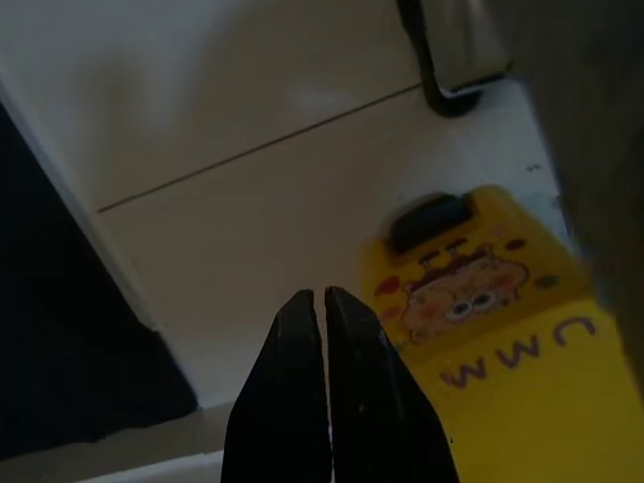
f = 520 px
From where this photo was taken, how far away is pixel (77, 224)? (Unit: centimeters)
about 56.3cm
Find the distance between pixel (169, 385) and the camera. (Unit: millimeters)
about 620mm
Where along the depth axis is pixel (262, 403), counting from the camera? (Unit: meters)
about 0.074m
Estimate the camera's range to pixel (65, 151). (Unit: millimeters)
about 523mm
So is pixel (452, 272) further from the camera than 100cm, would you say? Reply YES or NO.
NO
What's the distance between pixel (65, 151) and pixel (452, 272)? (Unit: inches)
about 16.0in
